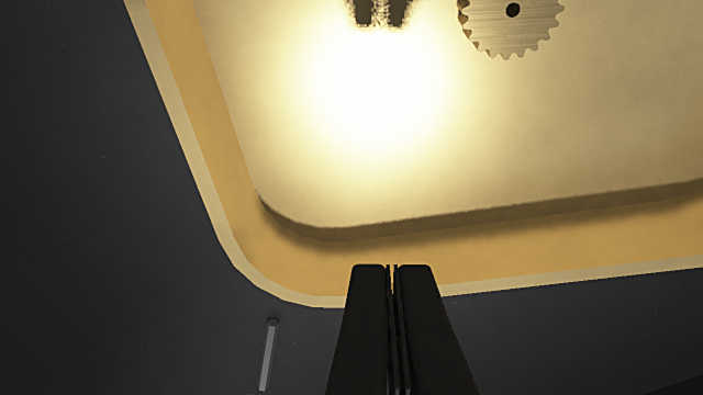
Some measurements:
The real-world distance between the bin near (435,140) and the surface at (187,62) is approximately 4.9 in.
The gear near (508,26) lies at roughly 8.3 in from the camera.
The estimated depth of the surface at (187,62) from the camera is 8.4 in.
From where the picture was taken, the bin near (435,140) is about 10.2 in away.
Of the surface at (118,225) and the surface at (559,36), the one farther from the camera is the surface at (118,225).
The range from the camera to the surface at (273,107) is 9.9 in.
Measured from the camera, the surface at (634,282) is 12.1 in away.
